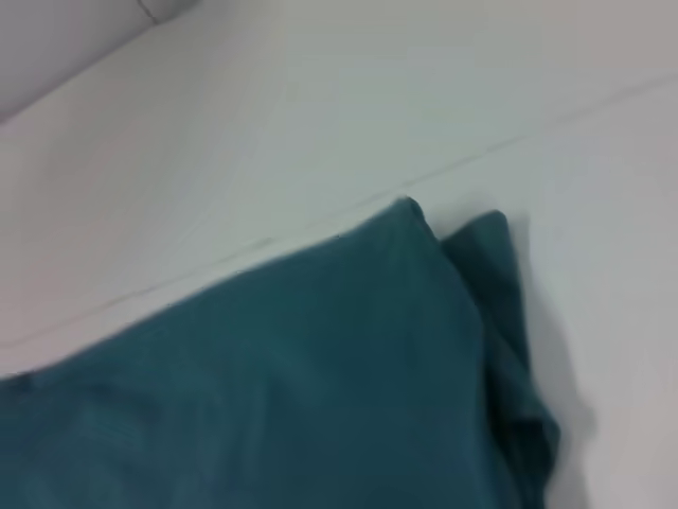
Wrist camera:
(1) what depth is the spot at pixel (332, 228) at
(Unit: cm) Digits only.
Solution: 41.7
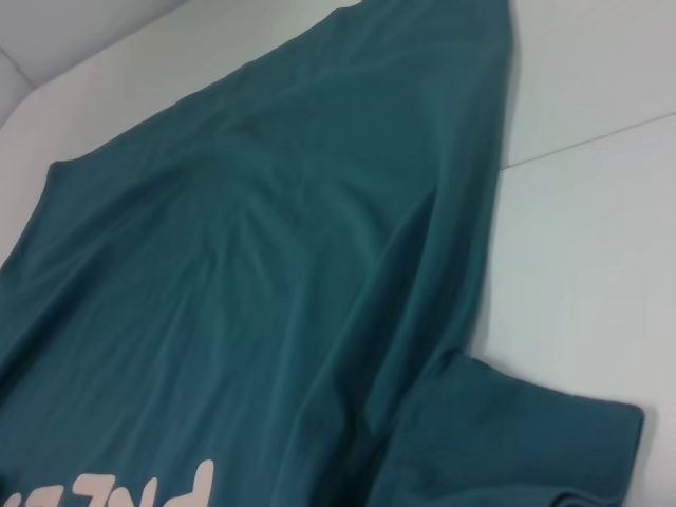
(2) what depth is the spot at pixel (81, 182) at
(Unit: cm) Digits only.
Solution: 67.6
